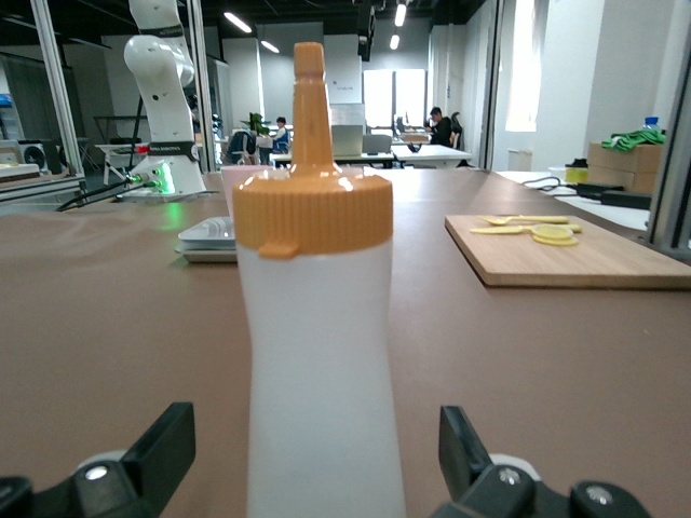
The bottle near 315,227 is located 0.08 meters from the end effector's fingertips.
